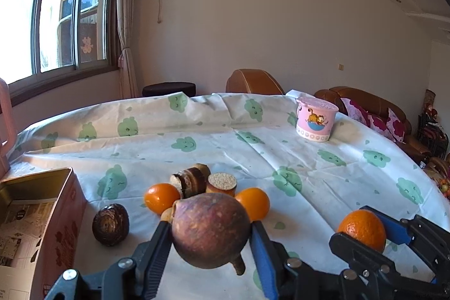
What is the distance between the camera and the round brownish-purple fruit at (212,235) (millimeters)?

97

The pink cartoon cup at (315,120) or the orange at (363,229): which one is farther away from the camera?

pink cartoon cup

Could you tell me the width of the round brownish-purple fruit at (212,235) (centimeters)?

4.4

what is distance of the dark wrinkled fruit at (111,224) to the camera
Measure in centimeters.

15.9

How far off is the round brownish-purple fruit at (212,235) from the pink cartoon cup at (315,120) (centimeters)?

38.2

